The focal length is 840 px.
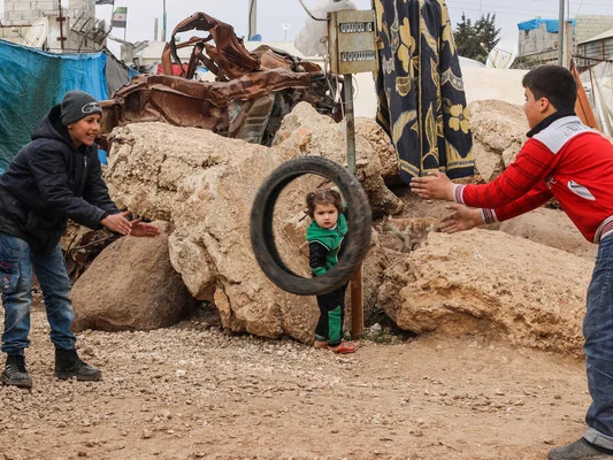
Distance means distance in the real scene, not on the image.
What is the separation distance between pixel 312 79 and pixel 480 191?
255 inches

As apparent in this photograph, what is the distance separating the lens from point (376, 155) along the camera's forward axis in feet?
27.2

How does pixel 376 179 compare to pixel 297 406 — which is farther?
pixel 376 179

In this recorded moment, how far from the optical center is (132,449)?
4184mm

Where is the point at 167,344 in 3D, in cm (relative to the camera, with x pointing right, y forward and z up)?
(-110, 665, -91)

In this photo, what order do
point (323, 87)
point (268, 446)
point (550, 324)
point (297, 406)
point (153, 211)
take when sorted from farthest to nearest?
1. point (323, 87)
2. point (153, 211)
3. point (550, 324)
4. point (297, 406)
5. point (268, 446)

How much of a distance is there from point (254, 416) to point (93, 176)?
6.73 ft

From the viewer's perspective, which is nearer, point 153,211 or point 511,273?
point 511,273

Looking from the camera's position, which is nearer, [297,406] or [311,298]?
[297,406]

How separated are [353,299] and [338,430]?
8.04ft

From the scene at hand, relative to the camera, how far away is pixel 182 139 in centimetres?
816

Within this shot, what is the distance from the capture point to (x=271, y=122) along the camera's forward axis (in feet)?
33.1

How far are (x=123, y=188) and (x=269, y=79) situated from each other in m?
2.59

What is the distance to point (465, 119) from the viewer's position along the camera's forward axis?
6.83m

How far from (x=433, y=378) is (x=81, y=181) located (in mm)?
2738

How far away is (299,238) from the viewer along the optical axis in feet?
23.0

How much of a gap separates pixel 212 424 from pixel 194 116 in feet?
19.0

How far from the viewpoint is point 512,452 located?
400 centimetres

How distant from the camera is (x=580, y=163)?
3898mm

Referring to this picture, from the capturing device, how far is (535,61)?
35.6 metres

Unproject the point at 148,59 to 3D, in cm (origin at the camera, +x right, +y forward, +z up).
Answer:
(-580, 3087, 629)

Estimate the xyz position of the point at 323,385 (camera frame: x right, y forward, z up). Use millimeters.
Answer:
(112, 5432, -1013)

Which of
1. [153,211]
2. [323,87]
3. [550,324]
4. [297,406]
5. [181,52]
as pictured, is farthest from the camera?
[181,52]
